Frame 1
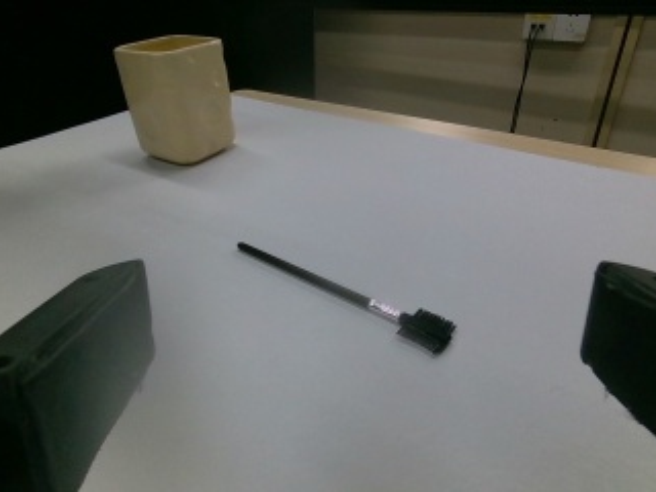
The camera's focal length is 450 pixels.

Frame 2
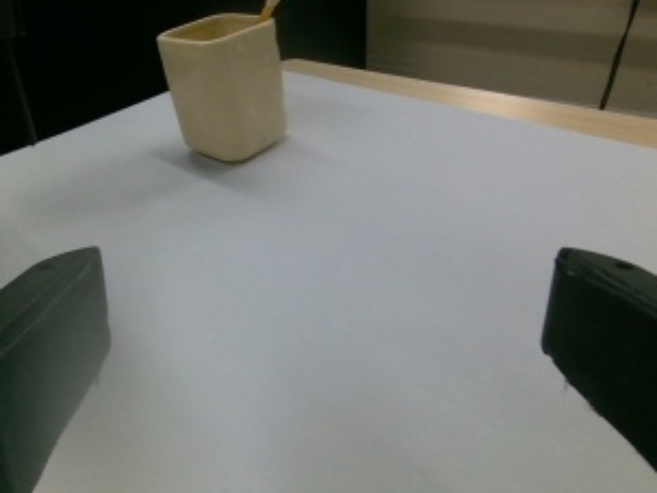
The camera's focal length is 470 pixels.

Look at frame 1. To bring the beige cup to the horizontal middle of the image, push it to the right.
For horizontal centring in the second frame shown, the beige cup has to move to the right.
